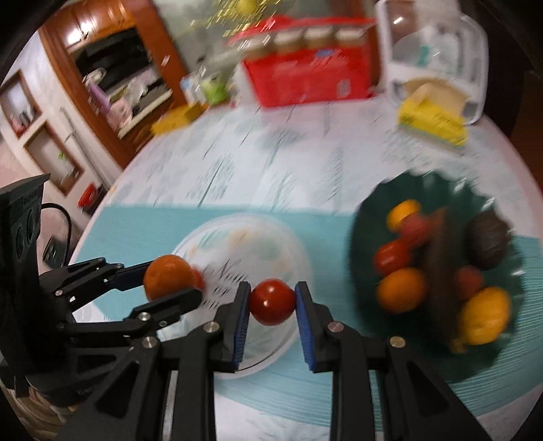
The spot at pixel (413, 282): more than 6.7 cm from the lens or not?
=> yep
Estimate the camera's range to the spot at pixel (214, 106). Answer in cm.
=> 57.6
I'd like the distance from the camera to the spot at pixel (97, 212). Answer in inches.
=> 17.9
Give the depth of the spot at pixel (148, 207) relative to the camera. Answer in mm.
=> 363
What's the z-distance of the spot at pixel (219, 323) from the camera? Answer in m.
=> 0.083
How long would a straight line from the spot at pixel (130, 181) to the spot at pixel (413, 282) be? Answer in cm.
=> 64.0
